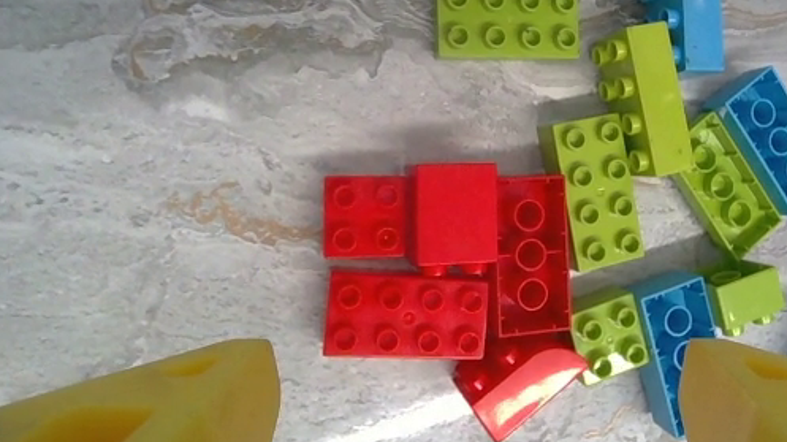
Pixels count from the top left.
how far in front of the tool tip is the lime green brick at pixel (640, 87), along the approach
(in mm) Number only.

176

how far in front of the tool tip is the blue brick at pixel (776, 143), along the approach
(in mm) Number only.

196

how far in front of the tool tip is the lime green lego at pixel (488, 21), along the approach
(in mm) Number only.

193

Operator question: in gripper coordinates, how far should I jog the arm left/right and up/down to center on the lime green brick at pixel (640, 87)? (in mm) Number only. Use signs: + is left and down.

[-68, 20]

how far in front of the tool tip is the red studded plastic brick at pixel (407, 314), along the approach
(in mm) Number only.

121

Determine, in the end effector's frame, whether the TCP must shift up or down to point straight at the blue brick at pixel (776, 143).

down

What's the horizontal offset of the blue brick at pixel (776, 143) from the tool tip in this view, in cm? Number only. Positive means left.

-14.1

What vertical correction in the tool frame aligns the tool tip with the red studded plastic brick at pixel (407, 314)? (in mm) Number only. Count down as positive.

94

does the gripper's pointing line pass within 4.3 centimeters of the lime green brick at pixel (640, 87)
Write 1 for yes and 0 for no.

0

